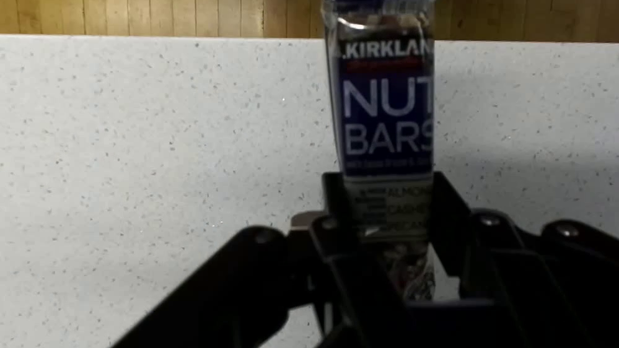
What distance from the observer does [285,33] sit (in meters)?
1.143

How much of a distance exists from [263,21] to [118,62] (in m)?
0.883

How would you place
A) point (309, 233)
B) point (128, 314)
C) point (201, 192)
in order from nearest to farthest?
point (309, 233)
point (201, 192)
point (128, 314)

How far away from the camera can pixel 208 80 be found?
1.021ft

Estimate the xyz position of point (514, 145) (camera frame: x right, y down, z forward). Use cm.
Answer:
(14.2, -2.0, 31.5)

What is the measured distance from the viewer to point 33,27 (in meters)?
1.156

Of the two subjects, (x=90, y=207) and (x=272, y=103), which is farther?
(x=90, y=207)

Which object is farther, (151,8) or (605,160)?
(151,8)

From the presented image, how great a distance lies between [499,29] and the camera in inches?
43.71

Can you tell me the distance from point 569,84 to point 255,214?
9.19 inches

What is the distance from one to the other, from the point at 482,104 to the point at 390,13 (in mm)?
199

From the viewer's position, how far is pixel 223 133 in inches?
12.59

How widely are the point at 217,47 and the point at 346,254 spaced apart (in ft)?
0.769

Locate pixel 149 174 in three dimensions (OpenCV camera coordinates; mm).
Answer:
(-118, 1, 329)

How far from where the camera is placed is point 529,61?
30.1 cm

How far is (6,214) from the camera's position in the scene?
0.341 meters

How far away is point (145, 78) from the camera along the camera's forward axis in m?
0.312

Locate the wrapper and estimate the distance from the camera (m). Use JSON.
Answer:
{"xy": [387, 119], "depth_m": 0.142}
